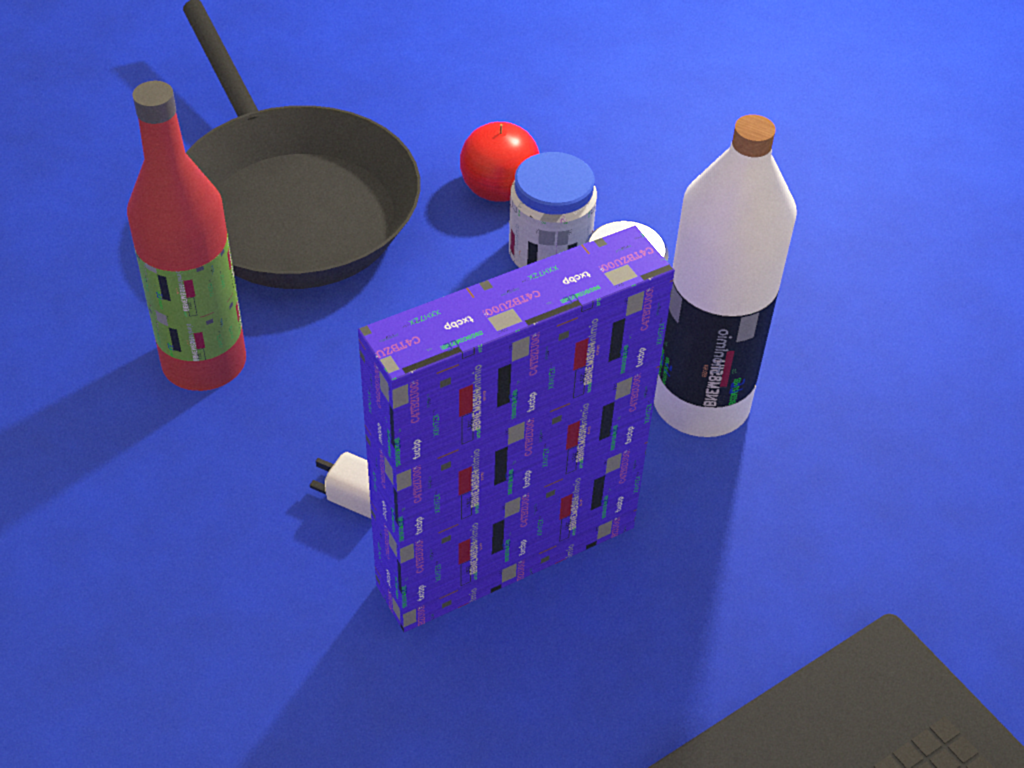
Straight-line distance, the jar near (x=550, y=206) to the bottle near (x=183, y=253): 0.3 m.
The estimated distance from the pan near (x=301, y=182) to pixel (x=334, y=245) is 0.1 m.
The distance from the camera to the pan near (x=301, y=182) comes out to 1.5 m.
